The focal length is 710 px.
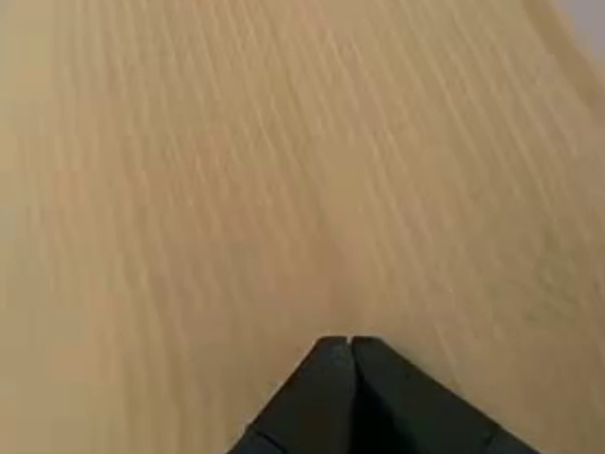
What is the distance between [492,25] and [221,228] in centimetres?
6.9

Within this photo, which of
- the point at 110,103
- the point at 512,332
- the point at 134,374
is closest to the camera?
the point at 512,332

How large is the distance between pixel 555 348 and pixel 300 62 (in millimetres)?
86

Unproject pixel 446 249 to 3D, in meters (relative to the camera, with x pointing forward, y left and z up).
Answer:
(0.127, -0.026, -0.004)

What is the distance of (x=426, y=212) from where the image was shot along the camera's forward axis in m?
0.132

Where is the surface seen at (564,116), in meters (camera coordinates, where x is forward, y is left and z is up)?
(0.130, -0.047, 0.020)

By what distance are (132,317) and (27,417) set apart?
3.5 cm

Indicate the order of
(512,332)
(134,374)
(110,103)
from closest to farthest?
(512,332)
(134,374)
(110,103)

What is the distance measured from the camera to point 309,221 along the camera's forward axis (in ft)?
0.468

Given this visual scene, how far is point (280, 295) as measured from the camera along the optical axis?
5.43 inches

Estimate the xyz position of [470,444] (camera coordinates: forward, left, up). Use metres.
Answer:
(0.070, -0.017, -0.021)

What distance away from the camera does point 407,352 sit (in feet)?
0.400

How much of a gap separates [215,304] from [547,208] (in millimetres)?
66

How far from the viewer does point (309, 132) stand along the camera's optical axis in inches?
6.01

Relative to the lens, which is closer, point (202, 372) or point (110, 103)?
point (202, 372)

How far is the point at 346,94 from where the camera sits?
15.2cm

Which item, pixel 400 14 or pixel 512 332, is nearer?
pixel 512 332

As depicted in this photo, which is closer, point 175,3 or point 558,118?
point 558,118

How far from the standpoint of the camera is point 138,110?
0.181 m

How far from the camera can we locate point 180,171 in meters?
0.165

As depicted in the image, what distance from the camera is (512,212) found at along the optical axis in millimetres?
125

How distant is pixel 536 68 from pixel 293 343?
6.9 cm

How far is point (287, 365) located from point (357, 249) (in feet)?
0.083
